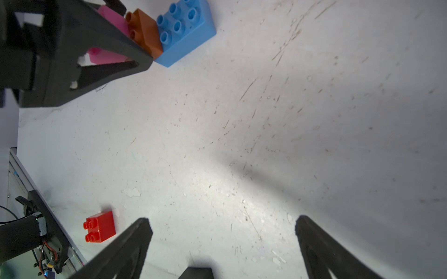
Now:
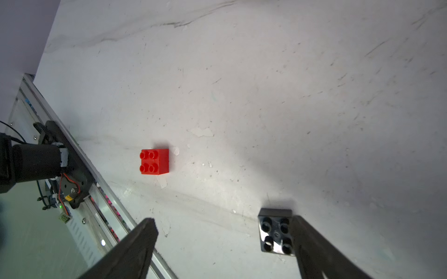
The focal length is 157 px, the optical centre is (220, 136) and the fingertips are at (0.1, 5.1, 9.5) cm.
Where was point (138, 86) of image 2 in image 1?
[82, 152]
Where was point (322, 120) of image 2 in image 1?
[218, 172]
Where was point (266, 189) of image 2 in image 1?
[188, 247]
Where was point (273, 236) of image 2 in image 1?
out of view
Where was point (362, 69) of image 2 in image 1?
[240, 114]
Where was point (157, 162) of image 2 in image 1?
[97, 230]
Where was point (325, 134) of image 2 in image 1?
[223, 186]
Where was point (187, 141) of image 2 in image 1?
[123, 202]
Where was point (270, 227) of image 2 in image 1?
out of view
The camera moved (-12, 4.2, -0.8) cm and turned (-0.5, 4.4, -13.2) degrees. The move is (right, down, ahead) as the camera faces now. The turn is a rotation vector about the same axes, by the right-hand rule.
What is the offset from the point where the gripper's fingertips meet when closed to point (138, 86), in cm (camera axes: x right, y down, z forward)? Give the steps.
Same point in image 1: (82, 152)
Lens distortion: small
With the camera's turn undone = (82, 152) rotated by (0.5, -4.4, 13.2) degrees = (59, 116)
Disparity in x = 59 - 138 = -79 px
Pixels from centre = 59 - 220 = -161 px
Depth = (focal length * move right - pixels from centre * move ahead) / disparity = (157 * (-12) - (-161) * (-0.8)) / (-79) = (-1884 - 128.8) / (-79) = -2012.8 / (-79) = 25.5 cm
Right of the camera: about -13.4 cm
Down from the camera: about -7.5 cm
Offset = (right, down, depth) - fingertips = (-13.4, -7.5, 25.5) - (0.1, 5.1, 9.5) = (-13.5, -12.6, 16.0) cm
Between the fingers? no
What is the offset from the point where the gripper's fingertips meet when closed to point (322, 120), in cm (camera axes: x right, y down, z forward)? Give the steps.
Same point in image 1: (218, 172)
Lens distortion: small
With the camera's turn undone = (218, 172) rotated by (0.5, -4.4, 13.2) degrees = (198, 168)
Disparity in x = 198 - 322 = -124 px
Pixels from centre = 198 - 220 = -22 px
Depth = (focal length * move right - pixels from centre * move ahead) / disparity = (157 * (-12) - (-22) * (-0.8)) / (-124) = (-1884 - 17.6) / (-124) = -1901.6 / (-124) = 15.3 cm
Right of the camera = (x - centre x) * depth / focal length = (322 - 220) * 15.3 / 157 = 9.9 cm
Down from the camera = (y - centre y) * depth / focal length = (120 - 136) * 15.3 / 157 = -1.6 cm
Offset = (right, down, depth) - fingertips = (9.9, -1.6, 15.3) - (0.1, 5.1, 9.5) = (9.8, -6.7, 5.8) cm
Between the fingers? no
